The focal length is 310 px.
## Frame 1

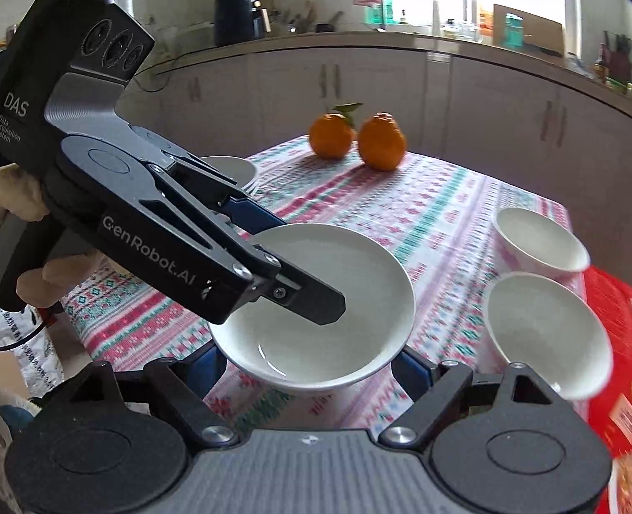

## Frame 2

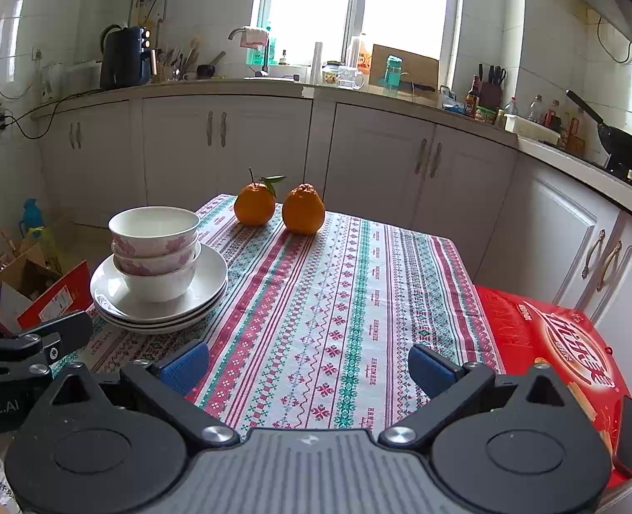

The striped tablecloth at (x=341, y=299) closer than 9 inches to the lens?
No
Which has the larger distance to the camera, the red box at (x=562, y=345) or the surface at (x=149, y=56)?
The surface at (x=149, y=56) is farther.
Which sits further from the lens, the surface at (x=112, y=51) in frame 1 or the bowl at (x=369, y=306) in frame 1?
The bowl at (x=369, y=306) in frame 1 is farther.
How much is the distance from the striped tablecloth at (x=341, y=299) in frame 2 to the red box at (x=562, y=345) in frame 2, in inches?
16.2 inches
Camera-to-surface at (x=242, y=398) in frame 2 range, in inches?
Depth: 10.7 inches.
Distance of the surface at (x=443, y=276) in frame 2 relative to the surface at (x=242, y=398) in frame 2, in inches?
Roughly 16.0 inches in a straight line.
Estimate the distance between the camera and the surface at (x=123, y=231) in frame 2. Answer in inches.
Looks like 12.3 inches.
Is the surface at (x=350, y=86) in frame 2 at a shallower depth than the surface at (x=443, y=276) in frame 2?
No
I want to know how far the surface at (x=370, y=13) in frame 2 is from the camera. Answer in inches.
Looks like 50.0 inches.
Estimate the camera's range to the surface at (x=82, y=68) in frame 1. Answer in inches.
3.1 inches or so.
